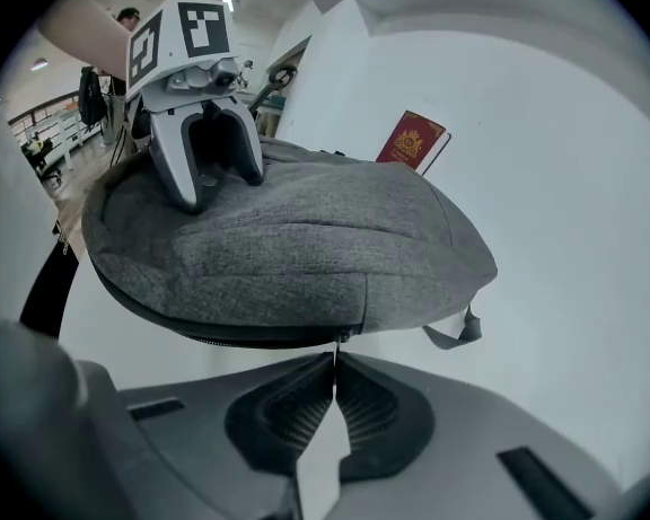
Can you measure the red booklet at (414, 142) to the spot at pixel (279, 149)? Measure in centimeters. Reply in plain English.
It's about 34.7cm.
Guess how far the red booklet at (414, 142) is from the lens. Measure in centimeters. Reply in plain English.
36.4cm from the camera.
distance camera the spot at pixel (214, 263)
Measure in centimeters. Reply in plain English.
Roughly 9.5cm.
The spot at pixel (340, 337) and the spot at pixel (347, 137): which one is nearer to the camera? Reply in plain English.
It's the spot at pixel (340, 337).
